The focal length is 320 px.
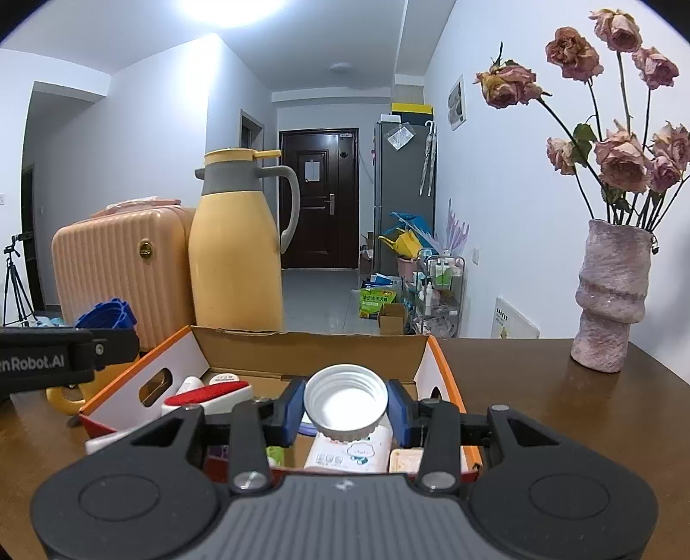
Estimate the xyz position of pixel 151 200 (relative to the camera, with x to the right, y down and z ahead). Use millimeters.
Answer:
(-332, -190, 452)

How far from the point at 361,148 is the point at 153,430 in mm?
4584

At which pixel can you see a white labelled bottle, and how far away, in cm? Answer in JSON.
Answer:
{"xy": [349, 452], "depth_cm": 22.8}

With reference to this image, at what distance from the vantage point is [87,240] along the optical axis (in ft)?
1.26

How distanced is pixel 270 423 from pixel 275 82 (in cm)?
452.5

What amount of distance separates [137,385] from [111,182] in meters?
3.20

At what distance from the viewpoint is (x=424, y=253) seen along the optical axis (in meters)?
2.19

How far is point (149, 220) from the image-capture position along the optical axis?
0.38m

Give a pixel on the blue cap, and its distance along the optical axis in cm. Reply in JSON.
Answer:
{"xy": [108, 317], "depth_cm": 16.5}

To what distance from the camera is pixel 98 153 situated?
2.23m

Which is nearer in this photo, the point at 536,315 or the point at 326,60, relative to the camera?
the point at 536,315

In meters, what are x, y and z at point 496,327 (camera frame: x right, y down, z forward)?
(0.682, 0.072, 1.352)

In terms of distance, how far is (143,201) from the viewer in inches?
17.79

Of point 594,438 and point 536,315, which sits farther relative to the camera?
point 536,315

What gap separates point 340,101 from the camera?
3817 mm

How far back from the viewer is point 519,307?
3.808ft

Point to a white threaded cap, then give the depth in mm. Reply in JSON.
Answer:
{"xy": [345, 399], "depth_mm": 139}

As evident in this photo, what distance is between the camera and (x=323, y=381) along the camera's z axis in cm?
14.2

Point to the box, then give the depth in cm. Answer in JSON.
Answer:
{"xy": [311, 349], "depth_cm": 40.2}

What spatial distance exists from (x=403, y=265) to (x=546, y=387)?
7.535 ft

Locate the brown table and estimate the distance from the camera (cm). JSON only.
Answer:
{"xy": [561, 414], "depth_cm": 31.6}

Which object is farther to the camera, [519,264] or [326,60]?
[326,60]
